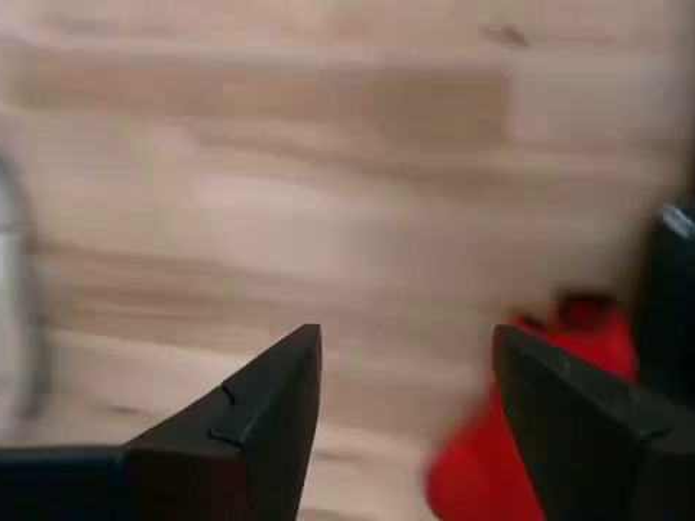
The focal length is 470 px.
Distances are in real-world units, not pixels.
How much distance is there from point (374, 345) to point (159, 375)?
137 mm

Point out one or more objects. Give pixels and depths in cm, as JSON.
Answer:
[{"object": "glove", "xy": [497, 459], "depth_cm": 21.0}]

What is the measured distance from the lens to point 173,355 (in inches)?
11.38

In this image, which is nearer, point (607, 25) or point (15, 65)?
point (607, 25)

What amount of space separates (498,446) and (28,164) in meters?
0.31

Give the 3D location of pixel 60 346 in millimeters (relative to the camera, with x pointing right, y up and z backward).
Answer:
(-184, -55, -307)

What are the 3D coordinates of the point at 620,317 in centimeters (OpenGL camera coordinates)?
(11.8, -2.5, -19.4)

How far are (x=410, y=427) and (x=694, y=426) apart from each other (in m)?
0.21

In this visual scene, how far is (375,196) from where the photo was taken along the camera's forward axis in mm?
249

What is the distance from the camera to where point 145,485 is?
1.45 inches

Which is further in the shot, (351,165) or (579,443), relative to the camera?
(351,165)

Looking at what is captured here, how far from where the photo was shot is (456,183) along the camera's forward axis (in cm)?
23.8

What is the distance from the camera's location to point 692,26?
20.5 cm

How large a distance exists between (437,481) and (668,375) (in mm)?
120

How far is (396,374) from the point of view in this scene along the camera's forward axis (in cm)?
25.9

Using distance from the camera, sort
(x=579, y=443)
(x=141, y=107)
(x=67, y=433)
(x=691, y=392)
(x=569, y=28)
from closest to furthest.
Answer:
(x=579, y=443) → (x=691, y=392) → (x=569, y=28) → (x=141, y=107) → (x=67, y=433)

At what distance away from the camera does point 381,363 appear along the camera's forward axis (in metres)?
0.26

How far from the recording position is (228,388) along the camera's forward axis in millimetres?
73
